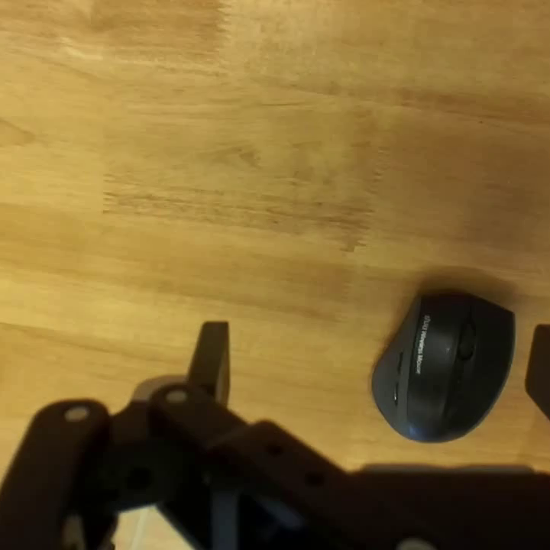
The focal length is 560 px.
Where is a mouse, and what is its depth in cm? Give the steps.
Pixel: (437, 374)
Opposite edges: (402, 436), (485, 300)
Apparent span = √((485 − 402)² + (436 − 300)²) = 159 px
Real span ≈ 9.2 cm
Distance = focal length × real span / apparent span = 560 × 9.2 / 159 = 32.4 cm
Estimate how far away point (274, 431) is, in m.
0.097
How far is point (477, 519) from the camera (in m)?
0.084
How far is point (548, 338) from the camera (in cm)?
15.0
